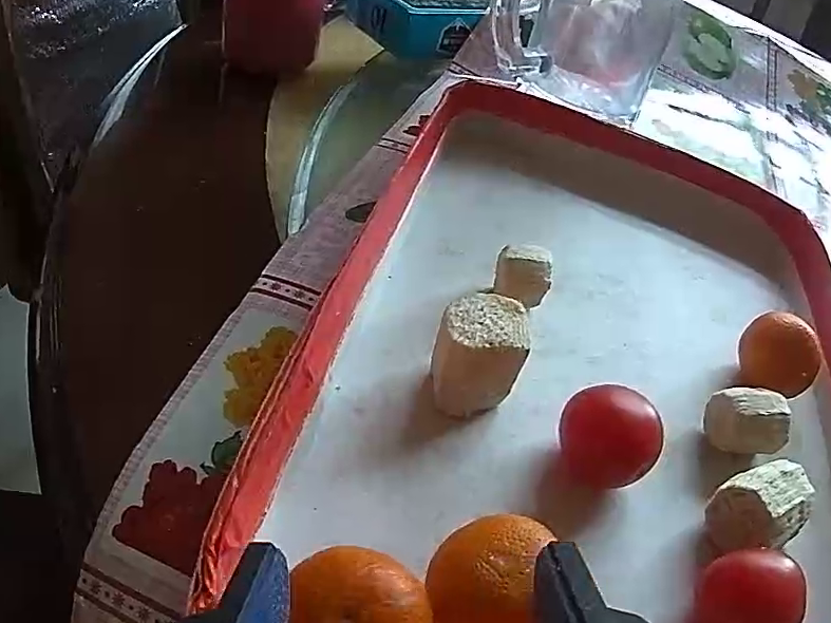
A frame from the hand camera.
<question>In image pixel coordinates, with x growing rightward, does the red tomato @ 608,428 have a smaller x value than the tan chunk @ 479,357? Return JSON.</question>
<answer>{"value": "no"}</answer>
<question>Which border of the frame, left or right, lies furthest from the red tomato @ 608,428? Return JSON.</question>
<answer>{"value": "left"}</answer>
